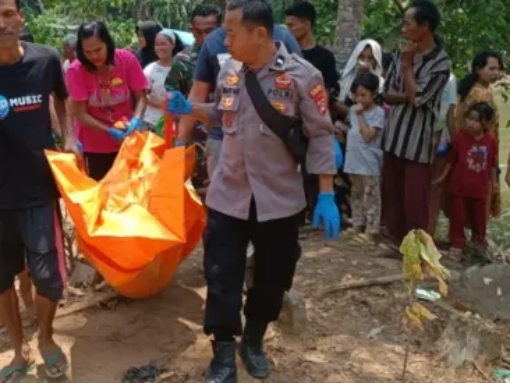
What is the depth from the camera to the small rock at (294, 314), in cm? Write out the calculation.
Opposite edges: (298, 292), (288, 332)
Real size parallel to the image plane ≈ 21.8 cm
Size in pixels = √((298 − 288)² + (332 − 292)²) = 41 px
Focal length ≈ 760 px
Depth = focal length × real size ÷ size in pixels = 760 × 21.8 ÷ 41 = 404.1 cm
